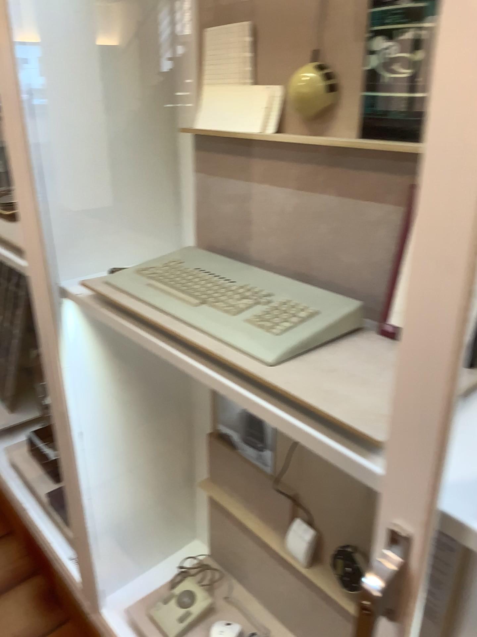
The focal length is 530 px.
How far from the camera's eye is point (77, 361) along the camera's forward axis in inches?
51.1

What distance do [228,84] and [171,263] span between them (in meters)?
0.36

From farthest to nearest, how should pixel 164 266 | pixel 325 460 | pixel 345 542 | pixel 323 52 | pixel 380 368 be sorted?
pixel 345 542
pixel 164 266
pixel 325 460
pixel 323 52
pixel 380 368

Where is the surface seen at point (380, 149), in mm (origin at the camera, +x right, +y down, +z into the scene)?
(197, -224, 733)

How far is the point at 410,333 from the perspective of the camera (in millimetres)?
481

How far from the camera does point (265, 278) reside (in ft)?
3.21

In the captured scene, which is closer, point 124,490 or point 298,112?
point 298,112

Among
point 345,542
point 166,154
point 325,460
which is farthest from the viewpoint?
point 166,154

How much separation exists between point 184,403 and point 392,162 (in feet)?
1.69

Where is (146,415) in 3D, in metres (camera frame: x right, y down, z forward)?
(-0.22, 0.25, 1.30)

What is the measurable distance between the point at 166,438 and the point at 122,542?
0.36 m

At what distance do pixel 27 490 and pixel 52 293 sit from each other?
3.80ft

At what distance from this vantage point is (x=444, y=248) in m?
0.56

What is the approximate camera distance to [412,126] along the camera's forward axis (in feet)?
2.64

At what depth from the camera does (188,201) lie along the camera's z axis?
50.7 inches

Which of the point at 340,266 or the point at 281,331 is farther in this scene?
the point at 340,266

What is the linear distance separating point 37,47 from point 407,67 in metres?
0.68

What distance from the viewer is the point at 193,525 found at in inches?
61.1

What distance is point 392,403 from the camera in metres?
0.51

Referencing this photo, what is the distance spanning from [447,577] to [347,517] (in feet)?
0.75

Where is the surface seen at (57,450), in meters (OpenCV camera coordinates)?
(-0.45, 0.35, 1.32)

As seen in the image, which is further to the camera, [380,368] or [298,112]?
[298,112]

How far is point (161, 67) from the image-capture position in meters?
1.16
